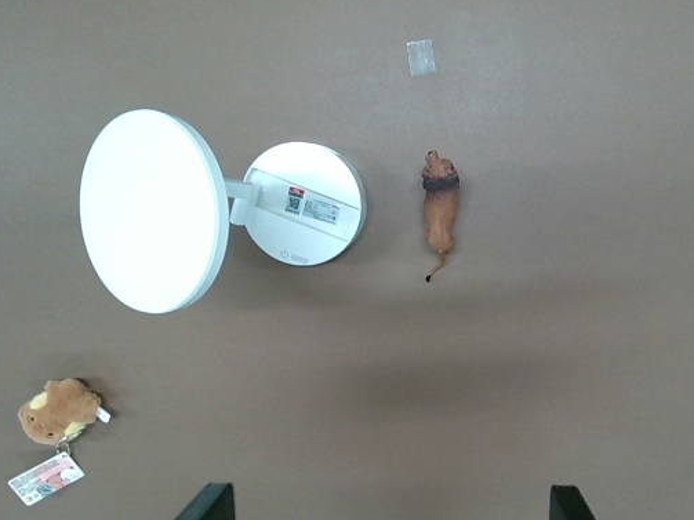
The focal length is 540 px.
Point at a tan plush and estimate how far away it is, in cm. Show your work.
Location: (62, 410)
Opposite edges: (31, 439), (87, 387)
Apparent size = sqrt((87 - 31)^2 + (439 - 387)^2) = 76 px
Actual size ≈ 7.8 cm
Depth = focal length * actual size / apparent size = 540 * 7.8 / 76 = 55.4 cm
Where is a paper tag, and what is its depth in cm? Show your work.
Location: (42, 482)
Opposite edges: (18, 494), (75, 463)
Apparent size = sqrt((75 - 18)^2 + (494 - 463)^2) = 65 px
Actual size ≈ 7.8 cm
Depth = focal length * actual size / apparent size = 540 * 7.8 / 65 = 64.8 cm
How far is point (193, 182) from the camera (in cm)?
29.4
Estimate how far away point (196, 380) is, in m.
0.587
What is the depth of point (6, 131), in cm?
53.5
